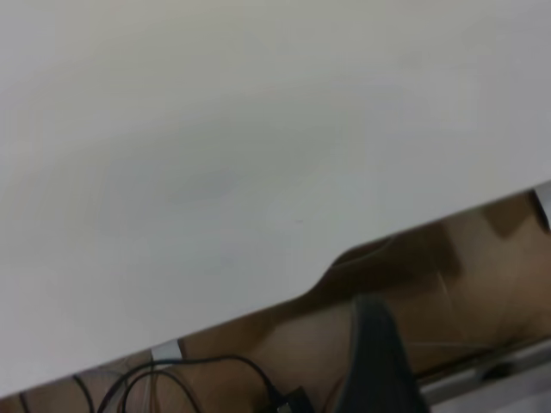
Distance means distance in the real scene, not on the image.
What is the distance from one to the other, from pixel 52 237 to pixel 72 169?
0.204 ft

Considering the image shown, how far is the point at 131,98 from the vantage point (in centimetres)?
47.8

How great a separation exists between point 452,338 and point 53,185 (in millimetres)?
1014

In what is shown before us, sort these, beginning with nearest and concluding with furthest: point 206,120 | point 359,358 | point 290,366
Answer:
point 359,358
point 206,120
point 290,366

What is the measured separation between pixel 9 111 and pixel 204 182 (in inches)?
7.36

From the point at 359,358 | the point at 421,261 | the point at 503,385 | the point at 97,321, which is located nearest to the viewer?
the point at 359,358

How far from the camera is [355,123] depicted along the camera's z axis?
0.474 metres

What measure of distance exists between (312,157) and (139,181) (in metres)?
0.153

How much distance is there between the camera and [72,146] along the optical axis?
0.468 metres

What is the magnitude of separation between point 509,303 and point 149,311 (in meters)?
1.034

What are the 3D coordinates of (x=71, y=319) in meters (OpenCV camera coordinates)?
(-0.173, 0.088, 0.437)

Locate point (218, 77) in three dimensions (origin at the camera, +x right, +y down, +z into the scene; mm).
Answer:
(-58, -124, 483)

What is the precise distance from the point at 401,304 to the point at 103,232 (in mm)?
919

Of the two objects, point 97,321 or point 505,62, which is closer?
point 97,321

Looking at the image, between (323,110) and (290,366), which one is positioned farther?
(290,366)

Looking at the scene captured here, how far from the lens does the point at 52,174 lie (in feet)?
1.517

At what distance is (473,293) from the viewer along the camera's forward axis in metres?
1.246

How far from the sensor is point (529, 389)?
859 millimetres

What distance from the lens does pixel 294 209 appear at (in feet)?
1.500

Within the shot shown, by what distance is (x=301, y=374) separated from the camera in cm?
110.3

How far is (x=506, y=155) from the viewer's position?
0.469 meters

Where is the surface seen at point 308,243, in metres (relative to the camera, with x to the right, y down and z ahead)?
(0.023, 0.027, 0.451)
